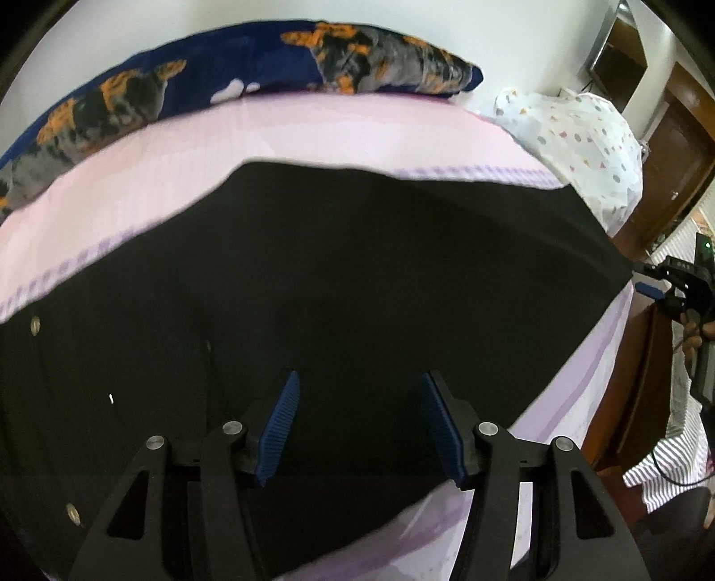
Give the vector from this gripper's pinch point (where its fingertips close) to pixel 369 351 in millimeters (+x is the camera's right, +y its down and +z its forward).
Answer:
(7, -8, 15)

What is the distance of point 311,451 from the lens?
0.115m

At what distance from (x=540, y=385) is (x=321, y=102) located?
1.444ft

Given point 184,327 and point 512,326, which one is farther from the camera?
point 512,326

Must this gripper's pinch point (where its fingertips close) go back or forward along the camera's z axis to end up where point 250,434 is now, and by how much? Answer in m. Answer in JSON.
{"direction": "back", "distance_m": 0.060}

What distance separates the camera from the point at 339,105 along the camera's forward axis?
0.331 m

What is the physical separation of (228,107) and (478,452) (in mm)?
438

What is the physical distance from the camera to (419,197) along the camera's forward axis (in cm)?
21.7

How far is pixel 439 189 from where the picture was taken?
9.14 inches

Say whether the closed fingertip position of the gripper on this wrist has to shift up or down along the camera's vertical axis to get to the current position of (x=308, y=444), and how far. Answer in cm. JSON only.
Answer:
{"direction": "down", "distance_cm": 3.3}

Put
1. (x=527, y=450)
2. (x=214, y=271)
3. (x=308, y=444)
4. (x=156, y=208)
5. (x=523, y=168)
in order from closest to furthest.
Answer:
(x=527, y=450) → (x=308, y=444) → (x=214, y=271) → (x=156, y=208) → (x=523, y=168)

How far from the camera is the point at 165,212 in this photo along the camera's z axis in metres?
0.179

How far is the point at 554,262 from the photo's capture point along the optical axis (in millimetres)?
226

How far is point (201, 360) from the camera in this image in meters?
0.125

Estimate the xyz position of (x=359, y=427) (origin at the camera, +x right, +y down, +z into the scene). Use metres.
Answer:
(0.001, 0.062, 0.126)

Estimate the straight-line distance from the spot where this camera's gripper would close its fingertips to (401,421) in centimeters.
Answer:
3.6

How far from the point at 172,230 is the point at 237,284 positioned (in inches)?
2.66

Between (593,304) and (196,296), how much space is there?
355mm

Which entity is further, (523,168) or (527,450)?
(523,168)

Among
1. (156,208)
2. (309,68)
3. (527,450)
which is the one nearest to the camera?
(527,450)

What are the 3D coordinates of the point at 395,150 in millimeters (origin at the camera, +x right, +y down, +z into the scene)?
(45, -179, 286)

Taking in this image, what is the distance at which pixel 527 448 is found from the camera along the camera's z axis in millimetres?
65

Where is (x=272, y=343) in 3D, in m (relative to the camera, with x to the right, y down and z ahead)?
(-0.045, 0.022, 0.139)

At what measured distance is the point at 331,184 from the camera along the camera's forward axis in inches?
7.83

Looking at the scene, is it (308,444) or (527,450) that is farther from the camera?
(308,444)

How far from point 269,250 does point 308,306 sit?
4.6 cm

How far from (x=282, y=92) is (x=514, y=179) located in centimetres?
38.5
